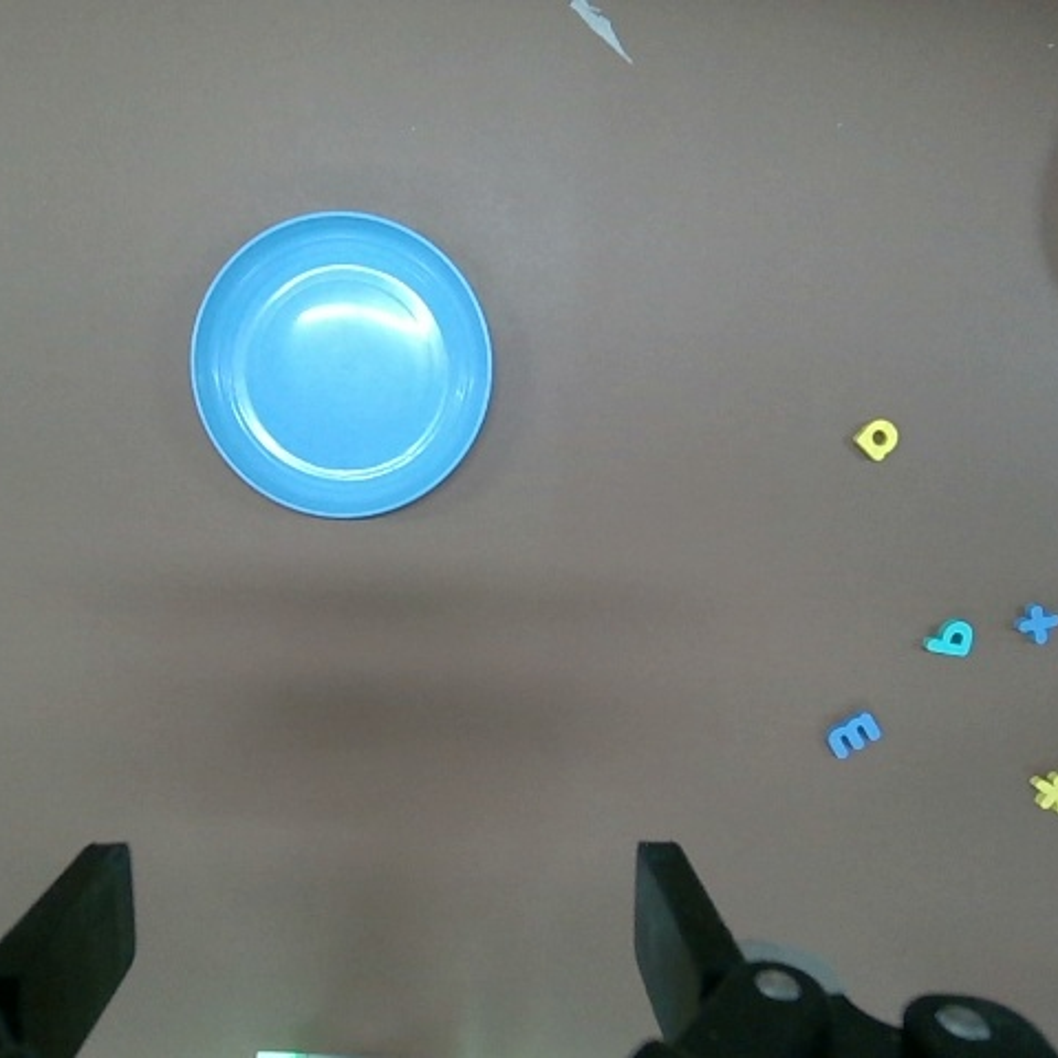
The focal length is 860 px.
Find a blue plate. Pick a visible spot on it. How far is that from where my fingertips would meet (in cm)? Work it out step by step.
Where the fingertips would meet: at (387, 861), depth ≈ 16.4 cm
Blue plate: at (342, 351), depth ≈ 57.2 cm
Ahead = object depth - fingertip depth = 57.2 - 16.4 = 40.8 cm
Right of the fingertips ≈ -5.5 cm
Down from the fingertips ≈ -18.8 cm
Distance = sqrt(ahead^2 + right^2 + down^2) = sqrt(40.8^2 + (-5.5)^2 + (-18.8)^2) = 45.3 cm
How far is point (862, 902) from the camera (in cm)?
65.9
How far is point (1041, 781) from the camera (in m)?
0.644
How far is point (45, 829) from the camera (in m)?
0.632
